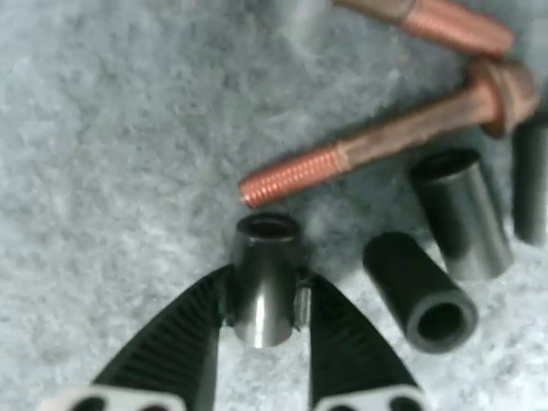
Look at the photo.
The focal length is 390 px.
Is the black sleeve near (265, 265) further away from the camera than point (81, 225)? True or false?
False.
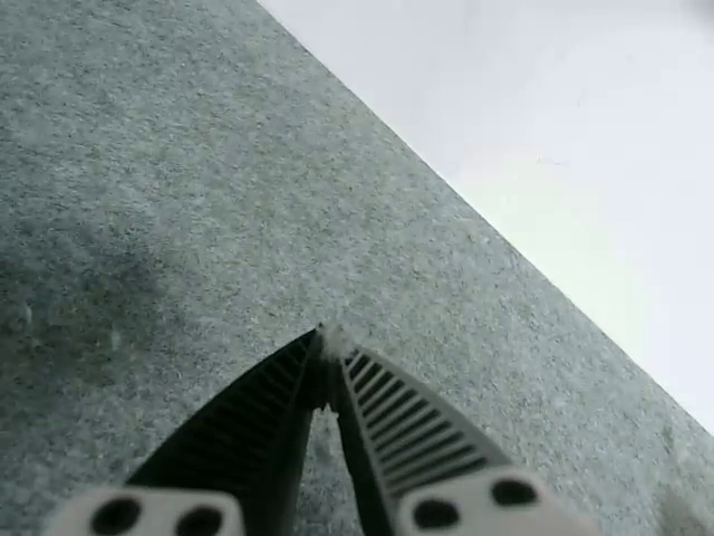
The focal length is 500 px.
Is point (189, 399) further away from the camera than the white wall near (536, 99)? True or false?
False.
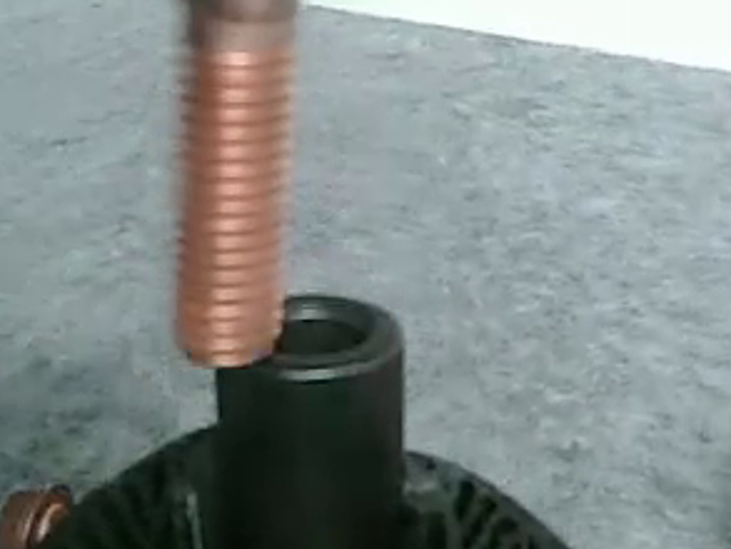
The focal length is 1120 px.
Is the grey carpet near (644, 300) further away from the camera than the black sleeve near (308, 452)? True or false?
True.
